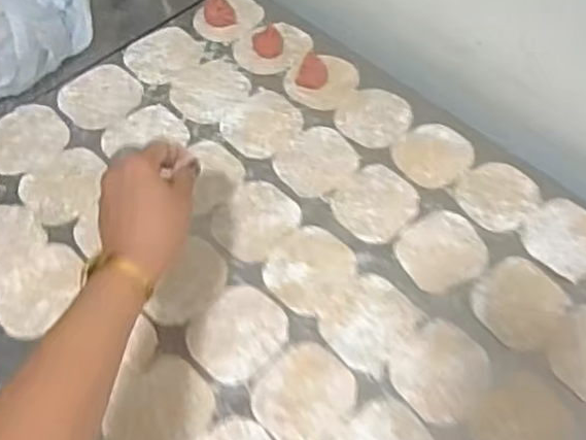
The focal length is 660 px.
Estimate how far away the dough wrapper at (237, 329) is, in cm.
57.2
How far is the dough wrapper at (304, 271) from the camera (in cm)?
61.3
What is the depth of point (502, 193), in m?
0.666
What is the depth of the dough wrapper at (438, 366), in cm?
56.1
